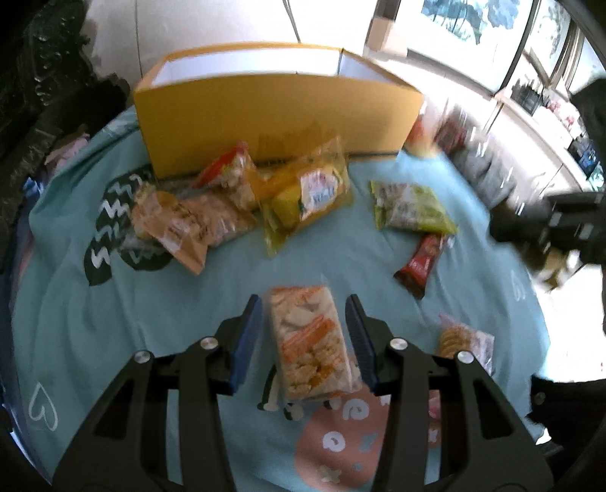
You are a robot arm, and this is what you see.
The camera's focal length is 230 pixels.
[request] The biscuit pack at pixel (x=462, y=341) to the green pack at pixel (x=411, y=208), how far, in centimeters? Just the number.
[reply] 14.8
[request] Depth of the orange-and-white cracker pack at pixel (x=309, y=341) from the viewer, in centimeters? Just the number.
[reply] 13.4
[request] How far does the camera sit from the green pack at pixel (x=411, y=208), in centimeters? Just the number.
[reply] 23.4
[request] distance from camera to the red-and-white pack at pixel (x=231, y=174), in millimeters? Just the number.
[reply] 204
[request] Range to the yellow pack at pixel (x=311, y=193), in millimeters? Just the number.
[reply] 193
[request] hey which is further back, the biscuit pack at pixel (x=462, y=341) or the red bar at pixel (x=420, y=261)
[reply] red bar
